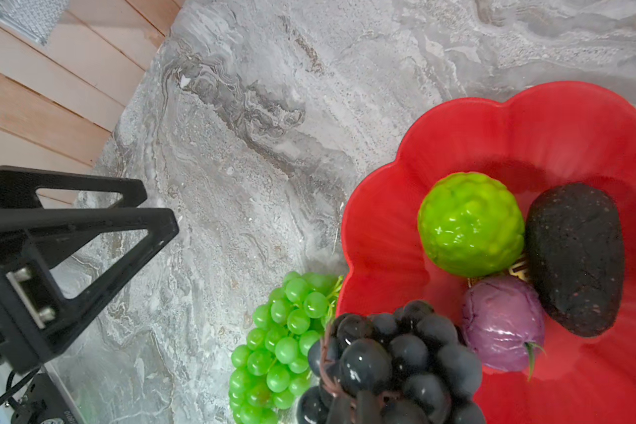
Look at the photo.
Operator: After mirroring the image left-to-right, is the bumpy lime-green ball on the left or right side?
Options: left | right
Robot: left
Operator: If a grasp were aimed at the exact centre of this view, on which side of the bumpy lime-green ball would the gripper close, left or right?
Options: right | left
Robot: left
